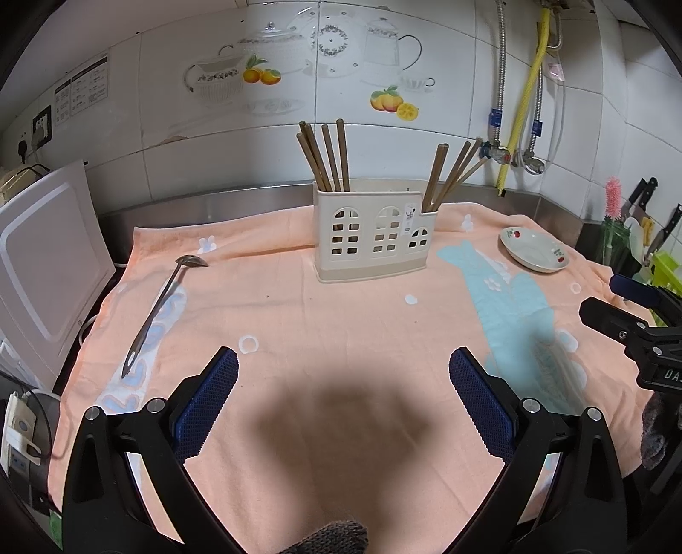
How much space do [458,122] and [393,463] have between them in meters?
0.59

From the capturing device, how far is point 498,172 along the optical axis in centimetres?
53.7

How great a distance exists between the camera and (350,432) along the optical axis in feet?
0.71

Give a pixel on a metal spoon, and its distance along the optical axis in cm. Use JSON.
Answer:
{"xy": [148, 324], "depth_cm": 28.6}

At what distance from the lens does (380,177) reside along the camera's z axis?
1.623 ft

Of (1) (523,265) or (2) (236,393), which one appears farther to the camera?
(1) (523,265)

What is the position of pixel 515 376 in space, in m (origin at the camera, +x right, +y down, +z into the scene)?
(0.216, 0.126, 0.260)

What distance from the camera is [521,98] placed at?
415mm

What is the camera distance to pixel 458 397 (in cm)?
24.5

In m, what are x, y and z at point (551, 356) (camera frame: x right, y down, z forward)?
(0.301, 0.116, 0.278)

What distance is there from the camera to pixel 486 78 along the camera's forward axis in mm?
389

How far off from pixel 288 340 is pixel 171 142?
1.324ft

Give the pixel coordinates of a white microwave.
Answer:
[39, 264]

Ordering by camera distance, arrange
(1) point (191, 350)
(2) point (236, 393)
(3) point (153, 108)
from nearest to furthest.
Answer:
(2) point (236, 393), (1) point (191, 350), (3) point (153, 108)

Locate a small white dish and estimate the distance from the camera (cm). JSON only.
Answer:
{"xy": [535, 256], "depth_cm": 49.4}

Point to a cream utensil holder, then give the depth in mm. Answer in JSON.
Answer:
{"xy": [371, 230], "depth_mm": 368}

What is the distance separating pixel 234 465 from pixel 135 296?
0.30 m

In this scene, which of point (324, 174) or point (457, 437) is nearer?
point (457, 437)

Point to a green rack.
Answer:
(666, 271)

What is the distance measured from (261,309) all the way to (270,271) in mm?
91

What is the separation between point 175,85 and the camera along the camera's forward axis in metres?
0.29

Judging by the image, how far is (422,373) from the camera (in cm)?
27.4
